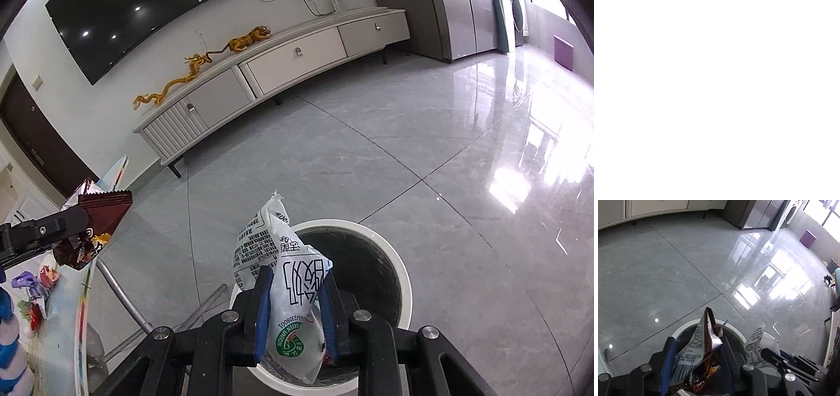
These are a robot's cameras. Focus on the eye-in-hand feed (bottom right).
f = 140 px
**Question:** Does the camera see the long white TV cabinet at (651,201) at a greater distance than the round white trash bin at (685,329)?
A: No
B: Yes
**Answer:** B: Yes

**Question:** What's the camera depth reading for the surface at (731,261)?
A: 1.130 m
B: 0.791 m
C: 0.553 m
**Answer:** A: 1.130 m

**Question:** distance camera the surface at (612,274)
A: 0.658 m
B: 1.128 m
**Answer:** A: 0.658 m

